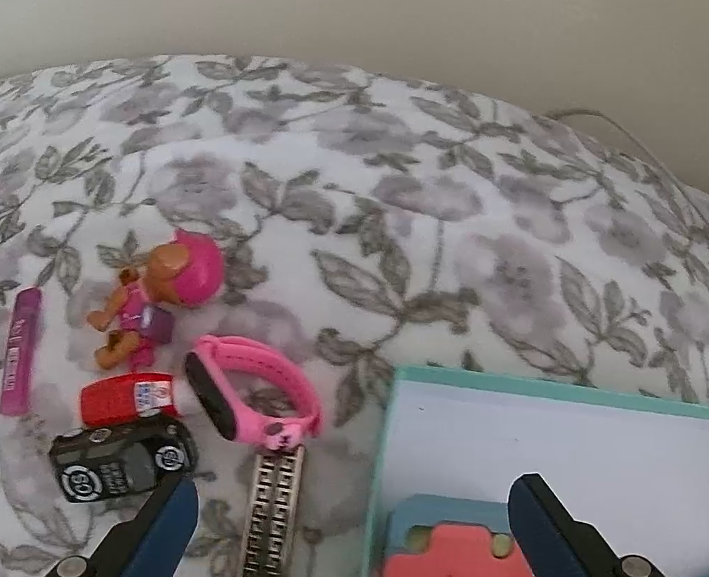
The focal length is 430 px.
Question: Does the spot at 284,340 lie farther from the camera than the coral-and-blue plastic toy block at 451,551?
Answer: yes

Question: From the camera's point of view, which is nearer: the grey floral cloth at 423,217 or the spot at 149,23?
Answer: grey floral cloth at 423,217

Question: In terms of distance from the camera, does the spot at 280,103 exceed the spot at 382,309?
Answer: yes

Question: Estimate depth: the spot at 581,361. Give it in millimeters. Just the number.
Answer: 227

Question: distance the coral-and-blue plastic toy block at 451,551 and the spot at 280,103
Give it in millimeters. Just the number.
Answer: 335

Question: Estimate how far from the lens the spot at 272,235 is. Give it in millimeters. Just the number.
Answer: 257

